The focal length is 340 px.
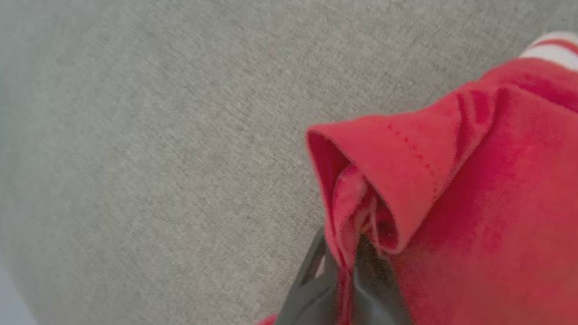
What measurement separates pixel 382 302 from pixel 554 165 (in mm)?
65

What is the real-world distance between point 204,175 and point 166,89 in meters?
0.04

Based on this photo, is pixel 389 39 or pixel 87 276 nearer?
pixel 389 39

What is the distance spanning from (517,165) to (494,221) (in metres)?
0.02

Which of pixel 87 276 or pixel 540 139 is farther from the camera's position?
pixel 87 276

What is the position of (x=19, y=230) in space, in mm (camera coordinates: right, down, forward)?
(-155, 40, 218)

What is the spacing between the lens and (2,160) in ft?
0.77

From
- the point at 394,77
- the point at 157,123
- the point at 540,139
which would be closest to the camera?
the point at 540,139

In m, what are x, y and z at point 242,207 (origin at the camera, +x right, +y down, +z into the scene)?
(-0.017, 0.018, 0.137)

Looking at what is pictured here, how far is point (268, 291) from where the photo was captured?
0.13 metres

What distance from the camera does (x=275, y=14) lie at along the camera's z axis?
0.14m

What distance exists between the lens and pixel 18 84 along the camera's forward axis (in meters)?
0.23

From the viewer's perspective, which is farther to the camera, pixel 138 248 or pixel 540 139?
pixel 138 248

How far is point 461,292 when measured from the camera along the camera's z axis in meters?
0.10

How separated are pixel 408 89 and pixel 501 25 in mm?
36

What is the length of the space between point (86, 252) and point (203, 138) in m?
0.09

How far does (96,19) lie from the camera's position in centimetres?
19.3

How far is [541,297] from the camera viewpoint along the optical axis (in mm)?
85

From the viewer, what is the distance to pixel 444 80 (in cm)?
10.8

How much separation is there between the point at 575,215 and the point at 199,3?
0.16 m

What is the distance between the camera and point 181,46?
0.528 ft

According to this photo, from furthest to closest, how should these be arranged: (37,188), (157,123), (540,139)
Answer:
(37,188)
(157,123)
(540,139)

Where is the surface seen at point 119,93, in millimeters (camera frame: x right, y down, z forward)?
(-80, -33, 178)
